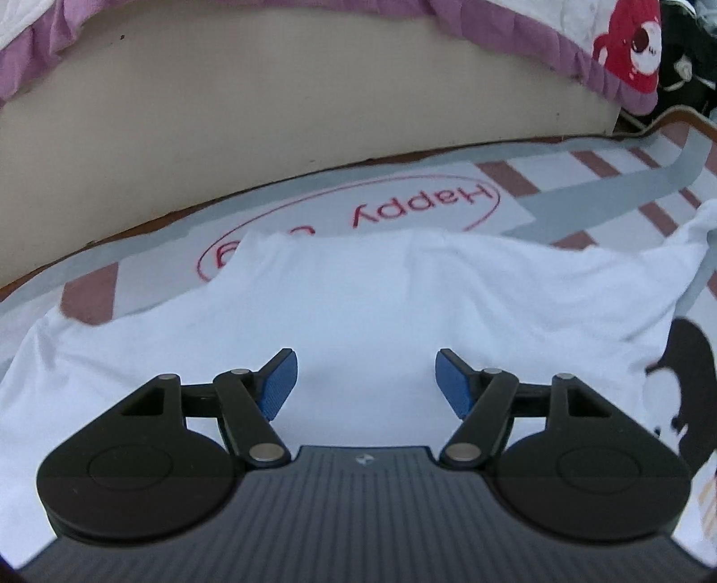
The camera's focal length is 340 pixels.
Query: What distance is pixel (105, 327) from the camera at, in centimetres?
Result: 19.8 cm
Query: Can you tell me whether pixel (420, 429) or pixel (464, 212) is closer to the camera?
Result: Pixel (420, 429)
Query: Checking: how far is pixel (365, 279) from my camera right now, in centimetres?
Result: 20.8 cm
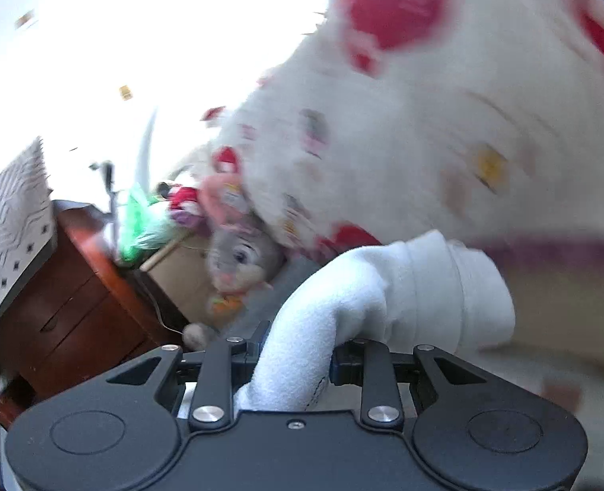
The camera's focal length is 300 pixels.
Query: What distance is pixel (156, 227) from the camera at, in centimetres?
Result: 80.2 cm
Query: Can you tell me whether pixel (311, 212) or pixel (239, 261) is closer to the camera?
Result: Pixel (311, 212)
Query: Checking: how far is pixel (525, 119) from my camera right now, in centimetres?
Result: 20.1 cm
